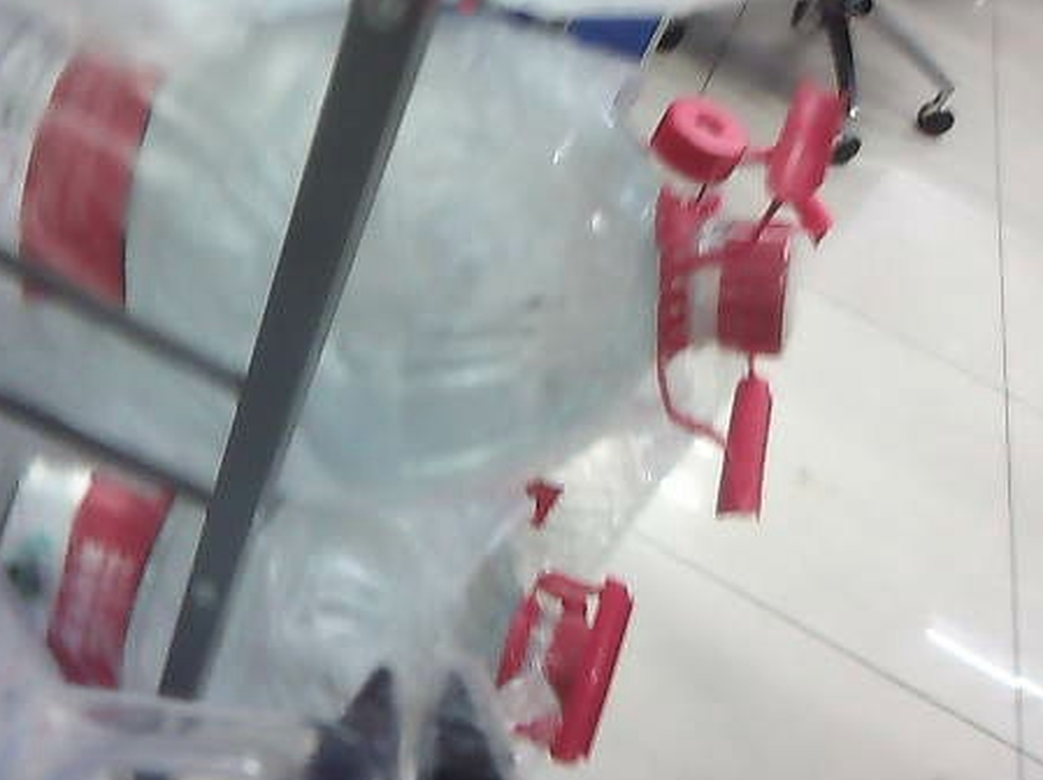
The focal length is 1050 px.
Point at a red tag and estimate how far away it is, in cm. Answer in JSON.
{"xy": [121, 518], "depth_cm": 63.5}
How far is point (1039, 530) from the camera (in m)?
1.321
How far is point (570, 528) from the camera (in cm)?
86.9
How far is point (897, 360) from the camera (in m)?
1.476
